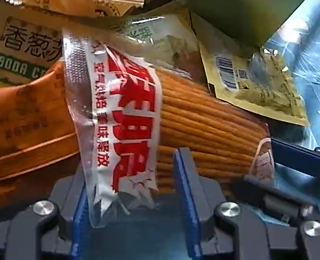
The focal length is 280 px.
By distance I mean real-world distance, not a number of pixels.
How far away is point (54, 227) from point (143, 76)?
0.076m

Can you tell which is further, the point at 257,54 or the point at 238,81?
the point at 257,54

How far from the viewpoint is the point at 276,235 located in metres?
0.076

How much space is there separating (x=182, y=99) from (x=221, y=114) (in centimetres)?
3.2

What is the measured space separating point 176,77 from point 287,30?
0.687 feet

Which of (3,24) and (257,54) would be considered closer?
(3,24)

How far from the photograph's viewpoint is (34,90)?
0.101 metres

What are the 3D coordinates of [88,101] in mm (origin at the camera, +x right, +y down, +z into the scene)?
(-28, -11, 107)

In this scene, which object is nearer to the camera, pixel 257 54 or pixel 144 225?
pixel 144 225

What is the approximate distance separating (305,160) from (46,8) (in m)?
0.198

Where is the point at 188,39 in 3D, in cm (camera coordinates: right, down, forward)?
(2.0, -5.9, 17.8)

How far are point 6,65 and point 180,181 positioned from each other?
0.108 meters

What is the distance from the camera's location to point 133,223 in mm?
148

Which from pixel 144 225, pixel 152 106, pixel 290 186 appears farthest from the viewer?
pixel 290 186

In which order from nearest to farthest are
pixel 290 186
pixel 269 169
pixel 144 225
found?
pixel 144 225 → pixel 269 169 → pixel 290 186

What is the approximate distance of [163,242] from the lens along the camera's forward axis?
0.491ft

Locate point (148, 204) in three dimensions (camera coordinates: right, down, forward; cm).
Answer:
(-0.5, 3.3, 11.9)

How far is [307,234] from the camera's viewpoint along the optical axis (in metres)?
0.069

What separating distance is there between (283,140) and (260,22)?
0.102 m

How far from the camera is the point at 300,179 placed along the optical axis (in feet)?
0.674

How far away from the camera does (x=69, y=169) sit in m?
0.109

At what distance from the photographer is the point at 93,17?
132mm

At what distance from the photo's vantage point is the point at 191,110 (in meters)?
0.137
